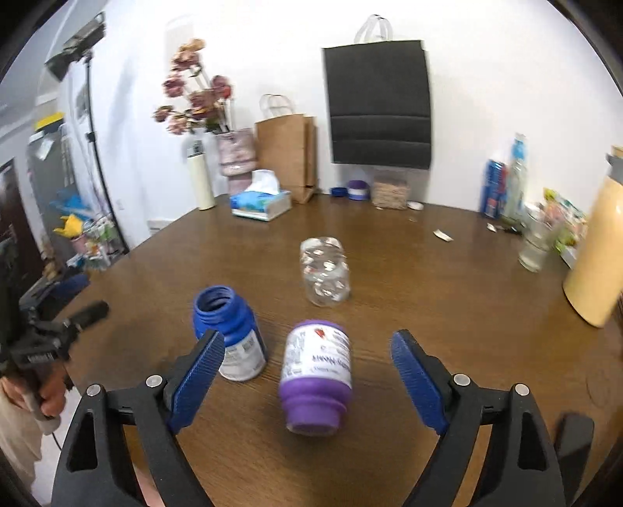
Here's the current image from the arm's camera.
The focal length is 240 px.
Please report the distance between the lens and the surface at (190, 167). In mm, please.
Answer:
666
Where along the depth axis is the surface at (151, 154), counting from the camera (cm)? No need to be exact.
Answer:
95
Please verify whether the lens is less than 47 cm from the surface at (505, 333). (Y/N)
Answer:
Y.
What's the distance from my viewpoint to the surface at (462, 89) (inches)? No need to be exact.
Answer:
16
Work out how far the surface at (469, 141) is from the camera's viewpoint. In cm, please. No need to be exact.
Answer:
48
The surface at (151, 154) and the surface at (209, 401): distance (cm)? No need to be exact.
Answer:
125
